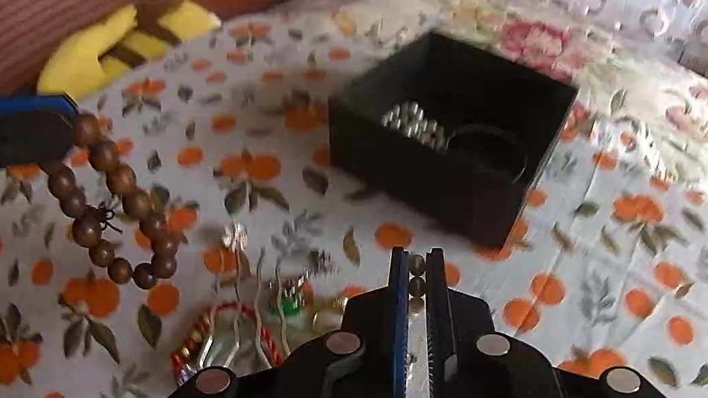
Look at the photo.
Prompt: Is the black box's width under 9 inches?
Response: Yes

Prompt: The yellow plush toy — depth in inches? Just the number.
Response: 20.1

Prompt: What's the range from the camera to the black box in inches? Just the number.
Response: 13.1

